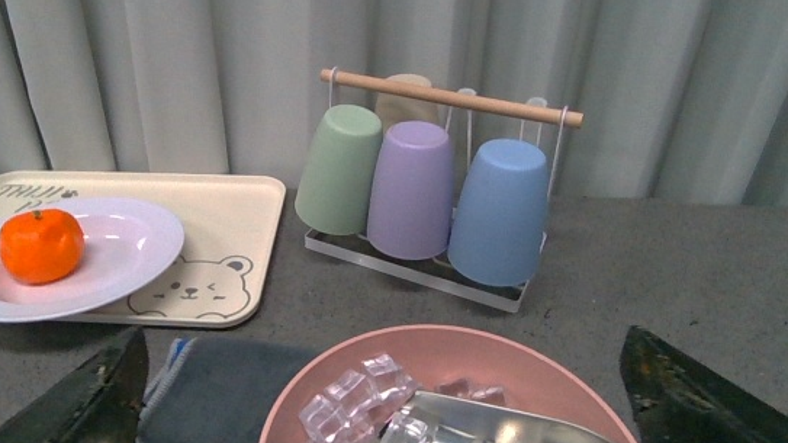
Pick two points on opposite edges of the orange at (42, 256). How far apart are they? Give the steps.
True size ≈ 6.9 cm
Opposite edges: (34, 211), (48, 283)
Apparent size = √((48 - 34)² + (283 - 211)²) = 73 px
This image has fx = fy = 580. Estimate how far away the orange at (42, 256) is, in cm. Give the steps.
Distance from the camera = focal length · true size / apparent size = 580 · 6.9 / 73 = 54.8 cm
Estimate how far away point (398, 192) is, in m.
0.49
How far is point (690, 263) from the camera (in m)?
0.60
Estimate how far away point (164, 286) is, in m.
0.57
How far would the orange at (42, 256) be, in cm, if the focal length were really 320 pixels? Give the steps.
Distance from the camera = focal length · true size / apparent size = 320 · 6.9 / 73 = 30.2 cm
